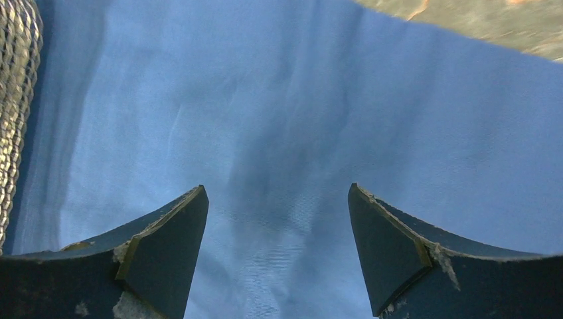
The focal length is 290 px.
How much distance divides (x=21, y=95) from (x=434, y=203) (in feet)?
0.840

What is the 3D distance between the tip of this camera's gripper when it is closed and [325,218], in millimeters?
48

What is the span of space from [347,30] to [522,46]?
0.346 feet

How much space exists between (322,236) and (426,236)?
0.105m

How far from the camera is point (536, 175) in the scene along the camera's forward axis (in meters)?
0.177

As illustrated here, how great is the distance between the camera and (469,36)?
17.1 cm

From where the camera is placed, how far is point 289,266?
0.184 m

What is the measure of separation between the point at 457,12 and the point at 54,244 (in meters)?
0.284

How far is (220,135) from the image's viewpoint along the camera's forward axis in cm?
17.8

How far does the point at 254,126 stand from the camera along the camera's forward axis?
17.7 centimetres

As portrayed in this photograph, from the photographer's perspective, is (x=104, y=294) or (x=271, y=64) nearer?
(x=104, y=294)

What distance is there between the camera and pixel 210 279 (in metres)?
0.185

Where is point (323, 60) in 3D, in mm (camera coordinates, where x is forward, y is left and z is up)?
(173, -26, 60)

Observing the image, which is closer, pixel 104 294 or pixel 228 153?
pixel 104 294

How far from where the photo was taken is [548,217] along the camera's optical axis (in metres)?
0.179

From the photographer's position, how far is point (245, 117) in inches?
6.95

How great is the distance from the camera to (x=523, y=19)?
0.170 meters

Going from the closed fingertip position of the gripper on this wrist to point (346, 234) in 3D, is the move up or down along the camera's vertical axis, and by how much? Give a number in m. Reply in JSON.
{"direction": "down", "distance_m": 0.030}

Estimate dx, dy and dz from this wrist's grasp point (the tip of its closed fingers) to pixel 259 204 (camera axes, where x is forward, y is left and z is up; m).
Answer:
(0.031, 0.011, -0.011)

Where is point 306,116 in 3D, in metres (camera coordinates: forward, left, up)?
(0.176, -0.016, 0.027)

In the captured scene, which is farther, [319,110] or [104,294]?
[319,110]

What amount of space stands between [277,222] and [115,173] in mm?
107

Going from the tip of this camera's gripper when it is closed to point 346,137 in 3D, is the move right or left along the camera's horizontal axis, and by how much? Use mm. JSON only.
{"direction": "right", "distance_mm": 43}

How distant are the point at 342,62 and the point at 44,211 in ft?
0.690

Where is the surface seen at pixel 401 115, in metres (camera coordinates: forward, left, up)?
(0.176, -0.074, 0.027)
